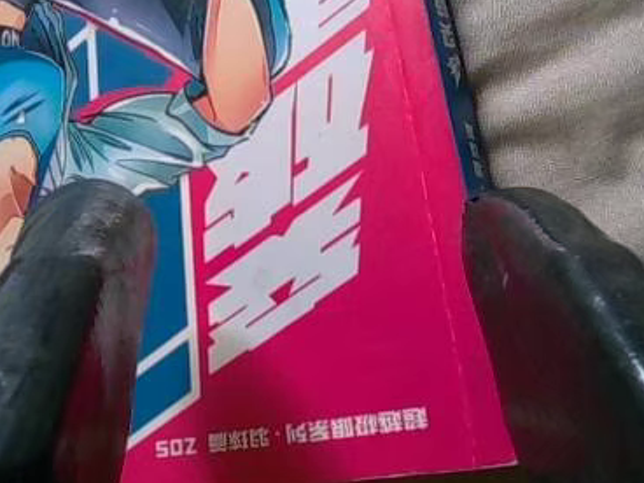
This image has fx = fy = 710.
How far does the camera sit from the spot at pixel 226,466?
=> It's roughly 11.3 cm from the lens.
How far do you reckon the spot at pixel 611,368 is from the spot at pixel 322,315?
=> Roughly 5.5 cm in a straight line.
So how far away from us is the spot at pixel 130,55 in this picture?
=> That's 13.4 cm.
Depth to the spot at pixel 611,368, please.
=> Roughly 6.6 cm from the viewpoint.
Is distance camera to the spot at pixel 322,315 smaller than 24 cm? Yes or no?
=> Yes.
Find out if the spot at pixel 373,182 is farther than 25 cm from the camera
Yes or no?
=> No.
